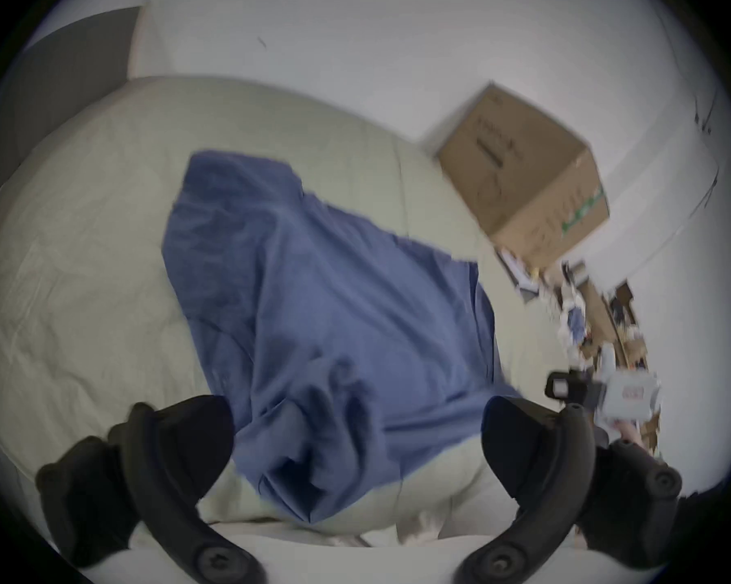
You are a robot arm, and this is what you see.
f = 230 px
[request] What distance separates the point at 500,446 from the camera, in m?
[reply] 0.066
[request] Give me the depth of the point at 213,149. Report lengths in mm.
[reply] 292
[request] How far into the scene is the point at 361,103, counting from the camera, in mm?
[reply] 748
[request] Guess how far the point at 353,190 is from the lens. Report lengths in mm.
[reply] 418
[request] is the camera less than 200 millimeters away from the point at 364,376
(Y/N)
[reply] N
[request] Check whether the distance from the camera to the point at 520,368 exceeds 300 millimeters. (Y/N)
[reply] Y
